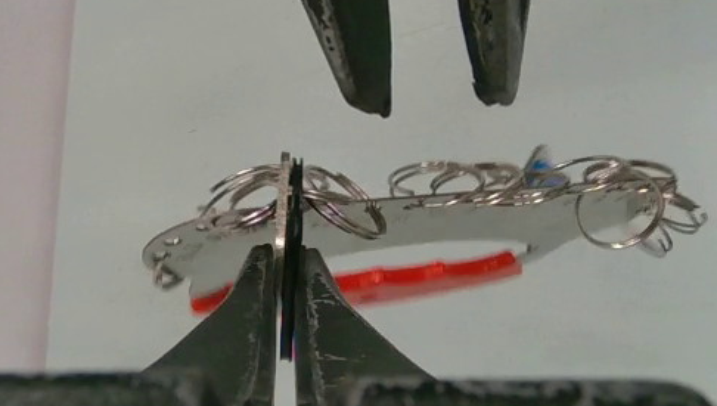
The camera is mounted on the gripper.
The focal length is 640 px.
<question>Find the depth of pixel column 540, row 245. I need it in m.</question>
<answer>Somewhere near 0.38m.</answer>
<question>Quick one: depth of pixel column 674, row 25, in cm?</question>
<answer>Close to 35cm.</answer>
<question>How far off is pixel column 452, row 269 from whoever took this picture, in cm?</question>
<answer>41cm or so.</answer>
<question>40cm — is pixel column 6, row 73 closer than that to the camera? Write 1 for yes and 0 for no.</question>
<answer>0</answer>
